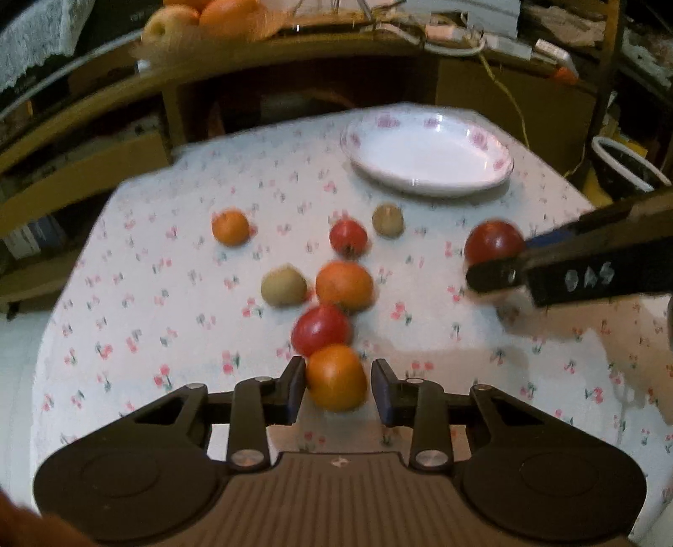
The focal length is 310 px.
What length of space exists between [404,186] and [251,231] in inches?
5.28

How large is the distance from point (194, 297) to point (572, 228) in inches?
10.17

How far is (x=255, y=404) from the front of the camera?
0.280 ft

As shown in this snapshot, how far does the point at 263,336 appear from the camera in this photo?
19.0 centimetres

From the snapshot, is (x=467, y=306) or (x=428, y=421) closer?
(x=428, y=421)

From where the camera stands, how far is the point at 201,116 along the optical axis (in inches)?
15.33

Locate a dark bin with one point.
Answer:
[622,168]

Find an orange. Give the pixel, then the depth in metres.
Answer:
[335,376], 0.134 metres

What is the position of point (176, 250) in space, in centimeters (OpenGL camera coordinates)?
(-14.0, 3.5, -24.4)

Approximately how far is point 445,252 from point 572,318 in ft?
0.371

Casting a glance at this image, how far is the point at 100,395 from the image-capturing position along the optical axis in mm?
156

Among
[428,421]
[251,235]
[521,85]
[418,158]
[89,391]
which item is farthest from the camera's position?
[521,85]

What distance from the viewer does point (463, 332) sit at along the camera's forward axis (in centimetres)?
18.6

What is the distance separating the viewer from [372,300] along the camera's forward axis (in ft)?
0.677

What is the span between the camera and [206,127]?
1.303ft

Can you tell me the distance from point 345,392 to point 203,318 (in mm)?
118

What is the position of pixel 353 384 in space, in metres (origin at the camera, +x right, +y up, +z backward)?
(0.007, -0.041, -0.136)

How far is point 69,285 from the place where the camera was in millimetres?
217

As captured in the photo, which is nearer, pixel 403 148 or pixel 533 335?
pixel 533 335
